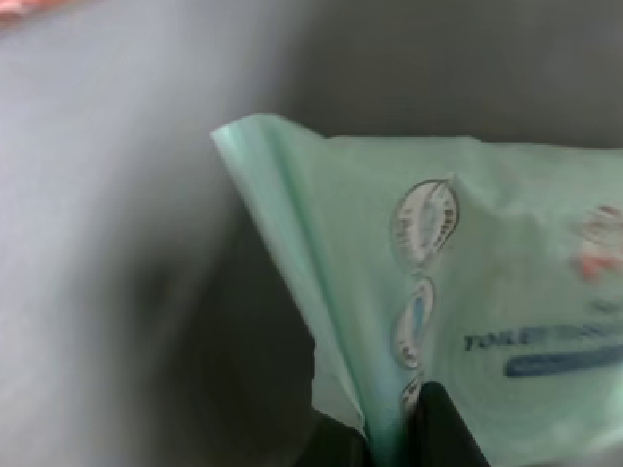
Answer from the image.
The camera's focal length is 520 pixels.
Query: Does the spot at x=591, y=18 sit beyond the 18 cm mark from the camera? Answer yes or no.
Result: no
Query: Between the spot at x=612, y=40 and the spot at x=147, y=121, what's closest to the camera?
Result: spot at x=147, y=121
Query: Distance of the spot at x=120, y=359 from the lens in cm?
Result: 9.3
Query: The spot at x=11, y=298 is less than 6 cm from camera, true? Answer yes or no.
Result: no
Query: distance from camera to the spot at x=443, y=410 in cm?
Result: 7.9
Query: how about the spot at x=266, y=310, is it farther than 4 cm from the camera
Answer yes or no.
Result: yes
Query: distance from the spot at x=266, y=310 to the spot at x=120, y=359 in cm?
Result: 2.6
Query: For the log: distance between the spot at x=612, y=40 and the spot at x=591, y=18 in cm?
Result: 0.8
